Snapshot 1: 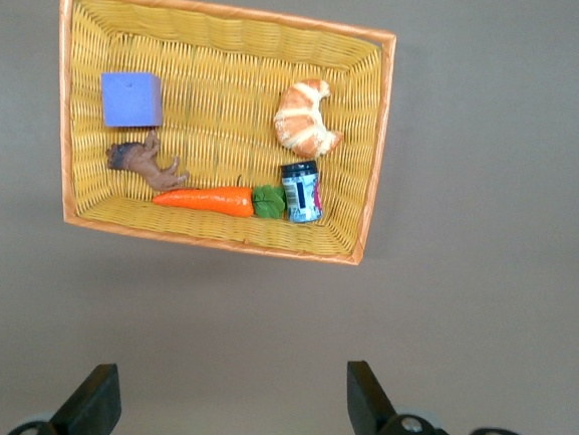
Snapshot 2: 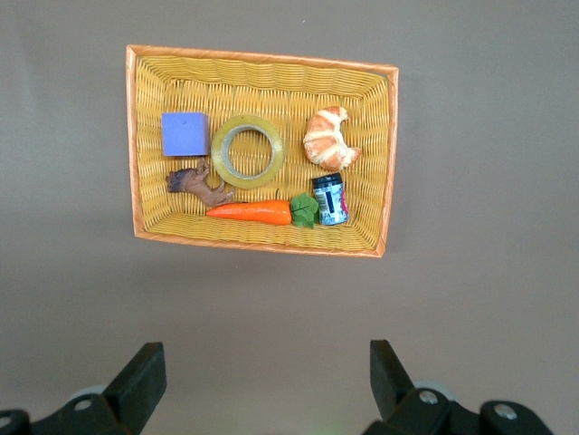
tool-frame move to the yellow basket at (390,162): right 160 millimeters, up 101 millimeters, forward 367 millimeters
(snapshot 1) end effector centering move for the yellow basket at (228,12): left 23 millimeters, up 270 millimeters
